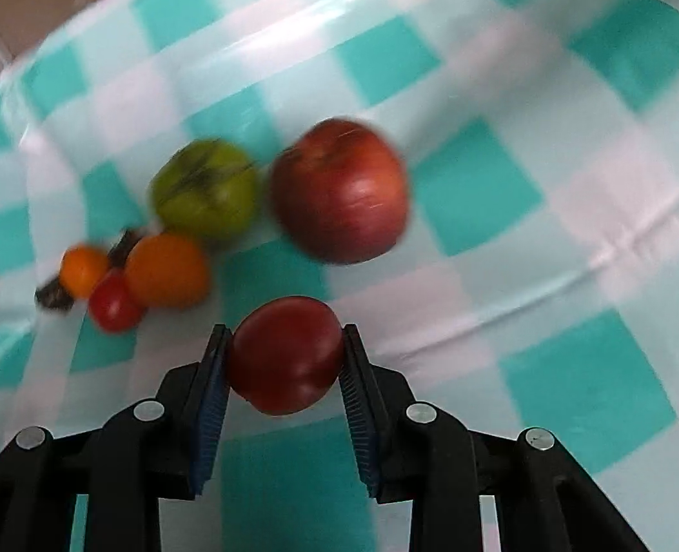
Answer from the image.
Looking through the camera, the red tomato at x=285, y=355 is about 0.106 metres away.
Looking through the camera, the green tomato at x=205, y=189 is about 0.195 metres away.
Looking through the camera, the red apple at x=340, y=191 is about 0.159 metres away.
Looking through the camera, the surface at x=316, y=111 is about 0.237 metres away.
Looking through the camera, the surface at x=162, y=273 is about 0.180 metres away.
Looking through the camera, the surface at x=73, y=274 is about 0.214 metres away.
